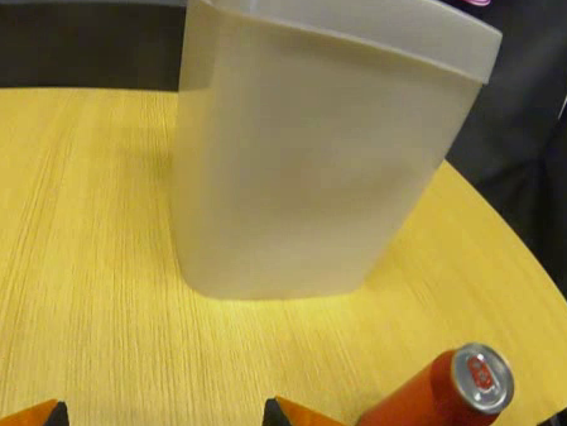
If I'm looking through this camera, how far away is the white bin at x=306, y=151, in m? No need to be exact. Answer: 0.24 metres
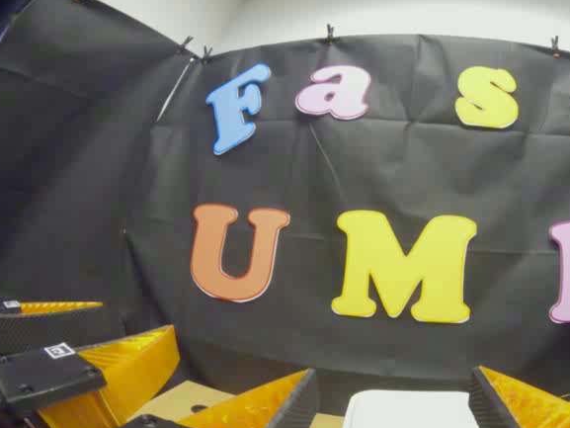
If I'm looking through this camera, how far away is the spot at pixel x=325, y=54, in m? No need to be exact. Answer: 0.98 metres
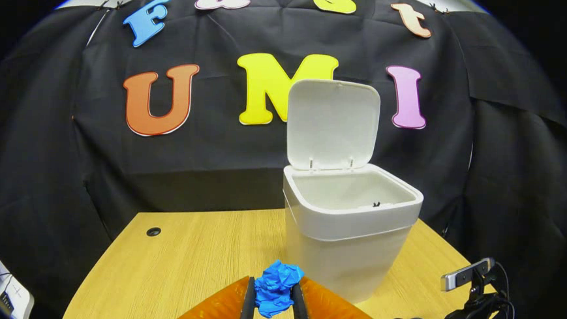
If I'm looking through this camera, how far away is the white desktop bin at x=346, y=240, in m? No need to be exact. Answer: 0.23 metres
